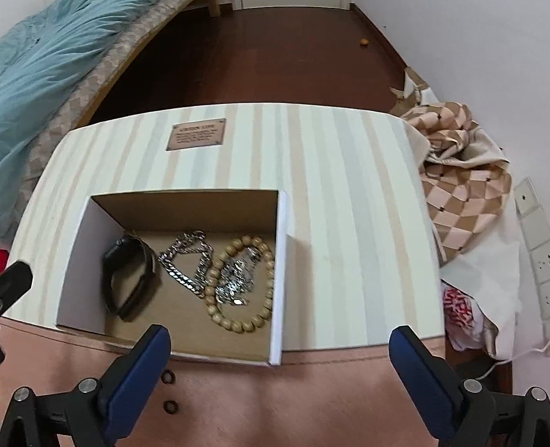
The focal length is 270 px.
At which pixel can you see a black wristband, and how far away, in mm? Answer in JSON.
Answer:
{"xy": [126, 275], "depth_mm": 241}

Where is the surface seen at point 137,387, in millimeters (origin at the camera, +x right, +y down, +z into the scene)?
(-46, 52, 68)

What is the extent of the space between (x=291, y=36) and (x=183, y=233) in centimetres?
162.1

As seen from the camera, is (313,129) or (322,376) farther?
(313,129)

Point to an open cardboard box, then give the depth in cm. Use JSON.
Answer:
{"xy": [78, 256], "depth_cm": 18.9}

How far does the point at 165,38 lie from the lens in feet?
4.94

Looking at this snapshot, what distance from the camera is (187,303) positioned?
0.749ft

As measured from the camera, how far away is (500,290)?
435 millimetres

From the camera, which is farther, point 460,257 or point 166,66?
point 166,66

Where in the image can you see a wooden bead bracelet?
(238, 281)

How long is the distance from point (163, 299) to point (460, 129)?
2.493 feet

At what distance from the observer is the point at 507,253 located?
0.50 meters

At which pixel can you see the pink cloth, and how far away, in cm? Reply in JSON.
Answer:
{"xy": [302, 413], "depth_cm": 18.1}

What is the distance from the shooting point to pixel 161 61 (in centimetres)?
130.9

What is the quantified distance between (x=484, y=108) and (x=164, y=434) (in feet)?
3.36

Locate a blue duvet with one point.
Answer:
(39, 53)

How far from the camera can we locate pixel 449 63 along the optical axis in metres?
0.73

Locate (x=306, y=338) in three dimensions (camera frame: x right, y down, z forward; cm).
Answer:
(2.6, 9.6, 21.2)

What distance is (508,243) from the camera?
1.670ft

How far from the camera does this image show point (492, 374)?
19.39 inches

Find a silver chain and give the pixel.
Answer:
(184, 260)

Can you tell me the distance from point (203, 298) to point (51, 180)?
0.34 m

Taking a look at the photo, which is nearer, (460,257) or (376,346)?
(376,346)
